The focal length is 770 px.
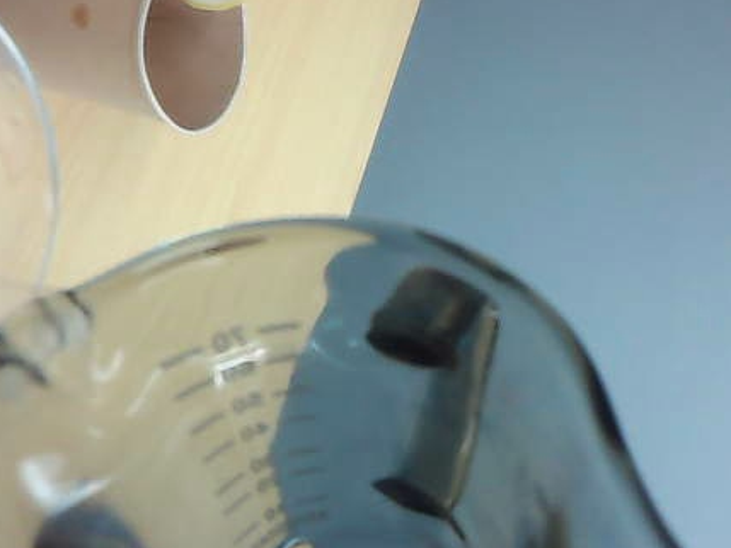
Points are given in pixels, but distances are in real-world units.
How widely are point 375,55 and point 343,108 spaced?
84mm

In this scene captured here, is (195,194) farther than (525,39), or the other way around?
(525,39)

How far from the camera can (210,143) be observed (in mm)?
514

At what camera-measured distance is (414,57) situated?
808mm

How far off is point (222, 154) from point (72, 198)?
5.42 inches

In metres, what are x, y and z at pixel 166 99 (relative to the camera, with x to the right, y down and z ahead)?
(-0.089, -0.078, 0.350)

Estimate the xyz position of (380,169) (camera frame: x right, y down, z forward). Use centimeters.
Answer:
(1.5, -10.5, 77.3)

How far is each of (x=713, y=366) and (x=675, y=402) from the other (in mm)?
44

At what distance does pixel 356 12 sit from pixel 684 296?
380mm

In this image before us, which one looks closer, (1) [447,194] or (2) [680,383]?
(2) [680,383]

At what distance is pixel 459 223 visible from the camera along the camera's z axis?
0.729m

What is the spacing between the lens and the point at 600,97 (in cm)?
74.2

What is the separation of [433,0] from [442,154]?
18.9cm

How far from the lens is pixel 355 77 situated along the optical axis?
2.312 ft

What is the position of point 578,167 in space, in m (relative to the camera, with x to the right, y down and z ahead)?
(0.202, -0.101, 0.723)

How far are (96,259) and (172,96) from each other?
0.416 feet

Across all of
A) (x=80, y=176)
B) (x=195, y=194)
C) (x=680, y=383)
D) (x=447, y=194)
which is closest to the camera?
(x=80, y=176)

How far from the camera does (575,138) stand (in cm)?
73.3

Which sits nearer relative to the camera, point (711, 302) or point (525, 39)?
point (711, 302)

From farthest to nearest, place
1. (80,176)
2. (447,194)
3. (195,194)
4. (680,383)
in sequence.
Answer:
(447,194), (680,383), (195,194), (80,176)

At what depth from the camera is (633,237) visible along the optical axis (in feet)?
2.263

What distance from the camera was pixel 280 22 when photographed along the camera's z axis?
56.9 cm

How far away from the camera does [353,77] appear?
0.705 meters
